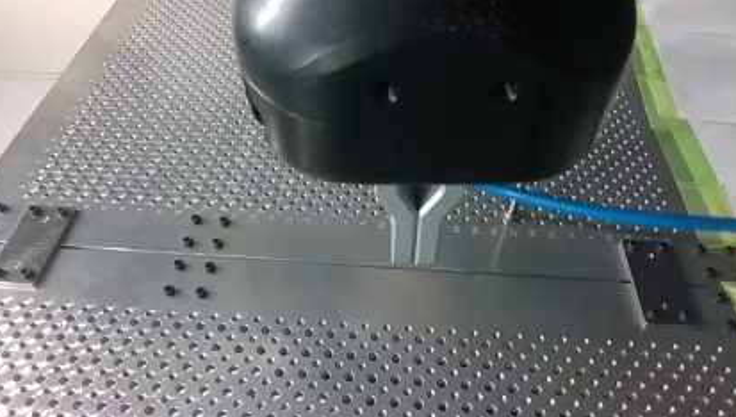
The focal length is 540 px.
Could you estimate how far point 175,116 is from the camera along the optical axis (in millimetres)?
696

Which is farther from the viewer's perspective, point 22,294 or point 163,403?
point 22,294

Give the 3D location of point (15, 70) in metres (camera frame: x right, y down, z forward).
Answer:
(-0.487, -0.191, 0.760)

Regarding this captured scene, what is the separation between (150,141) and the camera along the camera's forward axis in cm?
66.4

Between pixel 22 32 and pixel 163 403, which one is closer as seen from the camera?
pixel 163 403

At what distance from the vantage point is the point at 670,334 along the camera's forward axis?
492mm

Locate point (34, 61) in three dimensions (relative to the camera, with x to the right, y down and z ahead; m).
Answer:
(-0.469, -0.207, 0.776)

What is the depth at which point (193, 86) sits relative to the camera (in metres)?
0.738

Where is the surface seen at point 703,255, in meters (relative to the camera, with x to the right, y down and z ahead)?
(0.344, 0.049, 0.553)

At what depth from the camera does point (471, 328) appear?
495 mm

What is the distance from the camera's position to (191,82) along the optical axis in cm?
74.5

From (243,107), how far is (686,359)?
568mm

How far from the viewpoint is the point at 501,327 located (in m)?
0.496

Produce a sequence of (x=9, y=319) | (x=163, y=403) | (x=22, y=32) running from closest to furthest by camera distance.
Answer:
(x=163, y=403) < (x=9, y=319) < (x=22, y=32)

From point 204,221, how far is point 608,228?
1.414ft

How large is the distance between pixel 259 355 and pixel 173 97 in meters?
0.403

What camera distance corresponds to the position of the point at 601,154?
25.86 inches

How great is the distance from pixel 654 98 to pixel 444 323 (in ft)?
1.525

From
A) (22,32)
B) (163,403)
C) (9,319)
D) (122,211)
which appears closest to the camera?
(163,403)

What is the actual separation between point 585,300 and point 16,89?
2.458 ft

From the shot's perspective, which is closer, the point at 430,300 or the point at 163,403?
the point at 163,403

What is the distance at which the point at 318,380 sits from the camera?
45.9cm

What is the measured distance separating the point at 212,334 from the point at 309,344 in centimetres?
8.9
